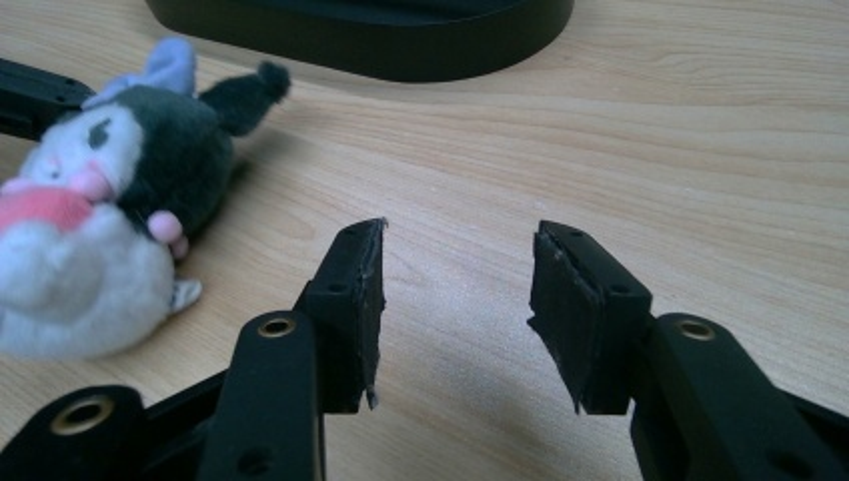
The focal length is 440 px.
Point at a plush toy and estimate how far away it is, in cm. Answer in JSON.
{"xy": [117, 189], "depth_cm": 13.3}
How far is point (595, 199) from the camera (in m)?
0.162
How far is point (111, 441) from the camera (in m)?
0.050
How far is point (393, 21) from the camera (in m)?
0.247
